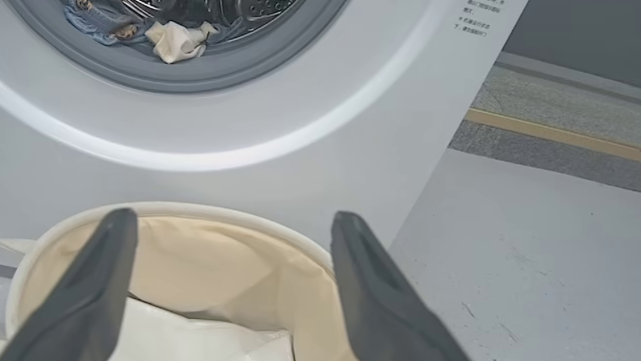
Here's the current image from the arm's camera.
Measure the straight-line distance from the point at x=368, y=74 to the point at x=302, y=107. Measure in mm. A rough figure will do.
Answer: 69 mm
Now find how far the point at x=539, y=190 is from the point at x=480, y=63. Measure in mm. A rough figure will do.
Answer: 851 mm
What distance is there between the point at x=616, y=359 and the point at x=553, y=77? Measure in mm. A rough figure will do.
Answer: 831 mm
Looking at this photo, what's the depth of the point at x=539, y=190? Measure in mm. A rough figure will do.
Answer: 1201 mm
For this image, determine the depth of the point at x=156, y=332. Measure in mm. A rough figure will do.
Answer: 515 mm
